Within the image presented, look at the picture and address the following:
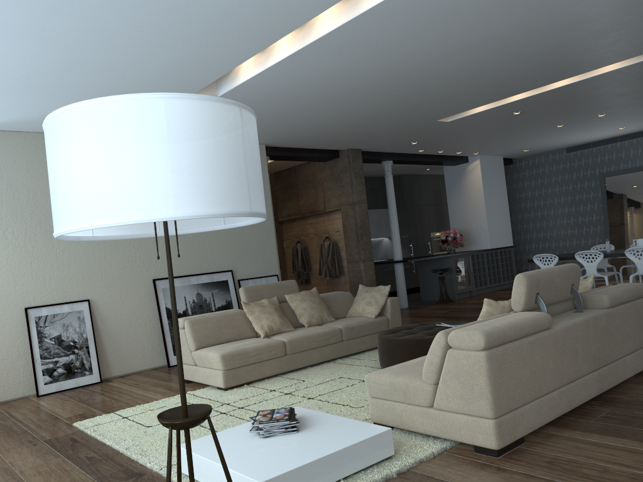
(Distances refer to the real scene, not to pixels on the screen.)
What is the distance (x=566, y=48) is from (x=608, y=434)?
3.94m

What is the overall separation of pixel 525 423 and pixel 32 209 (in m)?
5.68

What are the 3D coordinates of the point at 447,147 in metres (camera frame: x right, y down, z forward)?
(2.41, -1.80, 10.67)

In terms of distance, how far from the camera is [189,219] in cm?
226

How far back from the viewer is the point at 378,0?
13.4 feet

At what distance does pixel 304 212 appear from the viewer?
10.8 m

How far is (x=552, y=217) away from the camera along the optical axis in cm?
1289

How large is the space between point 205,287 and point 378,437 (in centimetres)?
493

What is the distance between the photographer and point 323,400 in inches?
180

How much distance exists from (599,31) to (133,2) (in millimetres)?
4139

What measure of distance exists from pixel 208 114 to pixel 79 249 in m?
5.65

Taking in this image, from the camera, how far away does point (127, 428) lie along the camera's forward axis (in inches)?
173

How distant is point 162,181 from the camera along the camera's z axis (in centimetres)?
158

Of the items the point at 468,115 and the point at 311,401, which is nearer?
the point at 311,401

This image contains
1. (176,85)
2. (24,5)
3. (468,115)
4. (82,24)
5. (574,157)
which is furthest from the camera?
(574,157)

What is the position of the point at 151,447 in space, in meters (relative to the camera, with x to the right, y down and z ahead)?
(-1.17, 1.42, 3.83)

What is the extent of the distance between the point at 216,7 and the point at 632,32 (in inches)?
157

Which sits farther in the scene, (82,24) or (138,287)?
(138,287)

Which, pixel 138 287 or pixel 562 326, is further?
pixel 138 287

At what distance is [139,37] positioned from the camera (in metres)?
4.21

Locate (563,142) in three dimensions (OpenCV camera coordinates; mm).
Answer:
(5094, -2068, 11719)

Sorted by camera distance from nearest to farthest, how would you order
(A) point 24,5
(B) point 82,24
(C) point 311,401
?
(A) point 24,5 < (B) point 82,24 < (C) point 311,401

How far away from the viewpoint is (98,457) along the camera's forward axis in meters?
3.82
